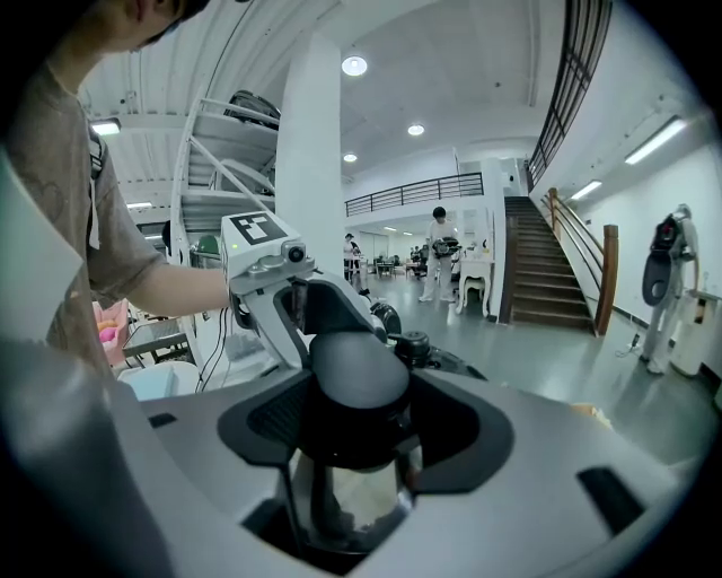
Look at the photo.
Question: What's the camera's distance to the point at x=485, y=323?
Answer: about 1.8 m

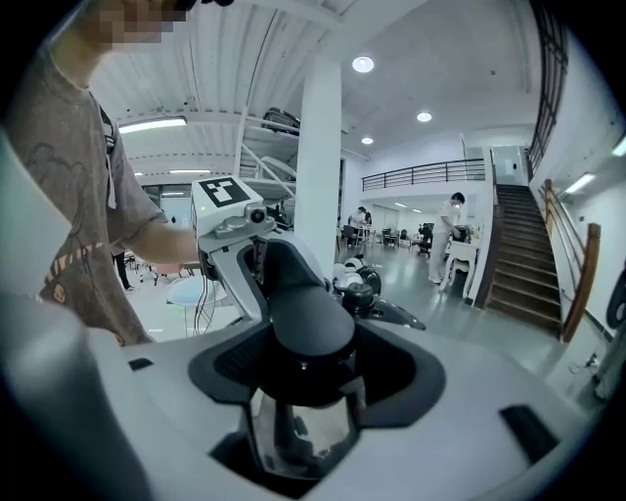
Question: What's the camera's distance to the point at x=222, y=318?
Answer: about 0.5 m

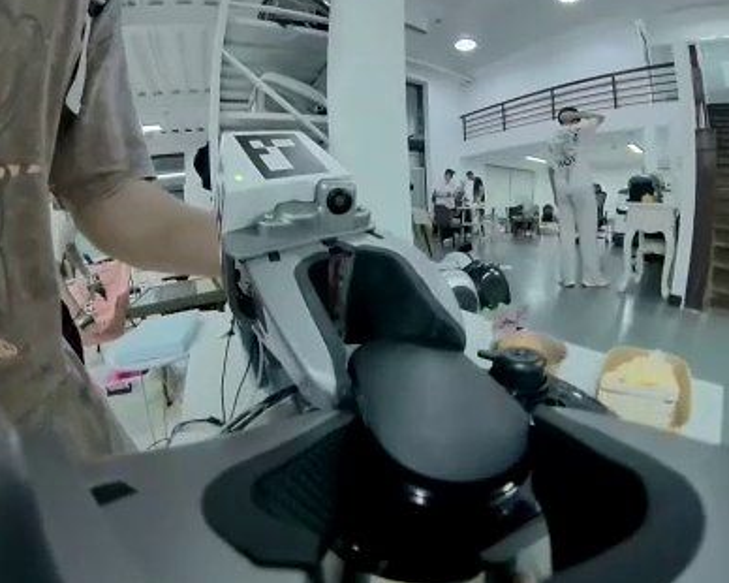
Question: What's the camera's distance to the point at x=213, y=72?
Answer: about 0.9 m

